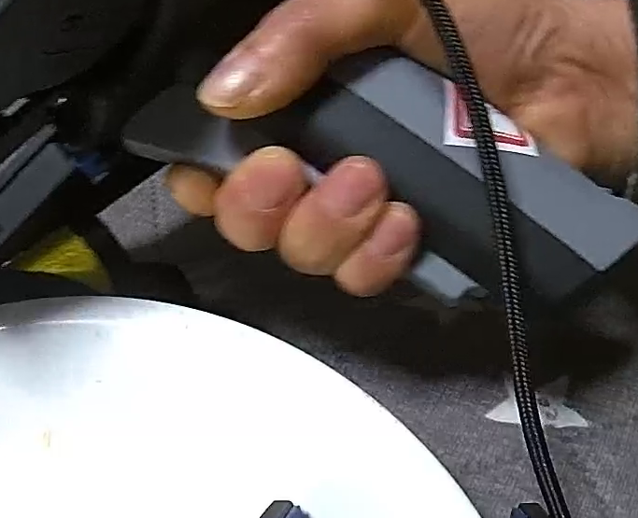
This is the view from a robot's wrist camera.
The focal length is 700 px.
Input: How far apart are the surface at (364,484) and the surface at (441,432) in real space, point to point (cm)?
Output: That's roughly 7.0 cm.
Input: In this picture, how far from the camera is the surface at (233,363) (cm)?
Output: Looks like 15.3 cm.
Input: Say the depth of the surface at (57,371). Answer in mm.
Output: I'd estimate 171 mm.
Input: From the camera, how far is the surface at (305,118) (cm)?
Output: Maybe 16.2 cm.
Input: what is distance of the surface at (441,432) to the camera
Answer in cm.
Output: The depth is 19.7 cm.
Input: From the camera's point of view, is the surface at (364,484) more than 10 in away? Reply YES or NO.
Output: NO
